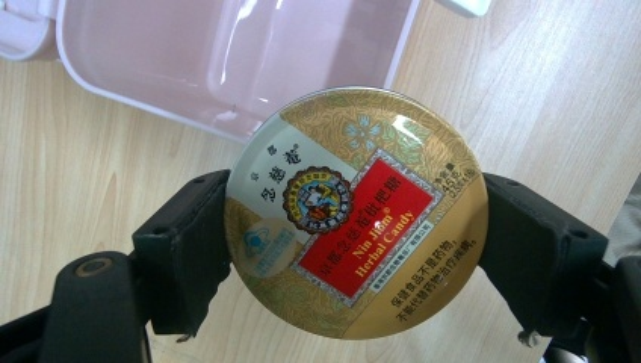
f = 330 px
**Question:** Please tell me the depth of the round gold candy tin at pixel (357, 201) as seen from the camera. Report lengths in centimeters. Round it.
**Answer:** 8

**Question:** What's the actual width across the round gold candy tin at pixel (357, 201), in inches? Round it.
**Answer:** 3

